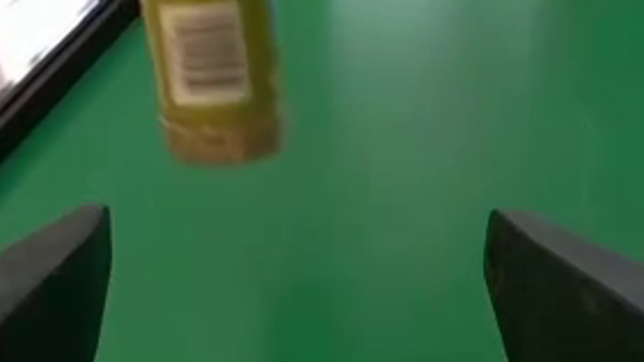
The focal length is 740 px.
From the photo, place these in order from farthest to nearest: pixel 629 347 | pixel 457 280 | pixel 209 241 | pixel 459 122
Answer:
pixel 459 122 > pixel 209 241 > pixel 457 280 > pixel 629 347

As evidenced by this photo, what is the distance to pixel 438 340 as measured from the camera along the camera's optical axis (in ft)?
0.900

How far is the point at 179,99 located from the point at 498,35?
22.9 centimetres

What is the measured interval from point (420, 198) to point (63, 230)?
248mm

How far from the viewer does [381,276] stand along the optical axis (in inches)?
11.78

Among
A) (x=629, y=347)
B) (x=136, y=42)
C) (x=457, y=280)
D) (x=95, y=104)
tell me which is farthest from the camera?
(x=136, y=42)

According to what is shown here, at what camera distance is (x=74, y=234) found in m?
0.090

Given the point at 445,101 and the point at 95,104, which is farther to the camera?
the point at 95,104

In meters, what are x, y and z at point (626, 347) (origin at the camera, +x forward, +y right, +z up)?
(0.081, 0.030, -0.017)

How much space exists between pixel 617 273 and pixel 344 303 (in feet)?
0.683

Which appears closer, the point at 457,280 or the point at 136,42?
the point at 457,280

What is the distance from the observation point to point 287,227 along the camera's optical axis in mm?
326

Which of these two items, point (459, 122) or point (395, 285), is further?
point (459, 122)

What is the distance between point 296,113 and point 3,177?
0.161 m

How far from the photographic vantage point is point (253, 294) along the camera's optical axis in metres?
0.301

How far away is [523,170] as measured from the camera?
332mm

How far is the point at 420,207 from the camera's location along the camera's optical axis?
1.064 feet

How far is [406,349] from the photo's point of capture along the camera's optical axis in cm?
27.3

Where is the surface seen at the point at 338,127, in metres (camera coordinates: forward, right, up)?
(0.374, 0.007, 0.027)

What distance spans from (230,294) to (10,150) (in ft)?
0.590

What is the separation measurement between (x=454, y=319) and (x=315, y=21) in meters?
0.236

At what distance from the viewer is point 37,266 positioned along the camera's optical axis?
8.0 centimetres

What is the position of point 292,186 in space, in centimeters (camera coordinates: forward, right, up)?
(34.6, -1.5, -0.2)
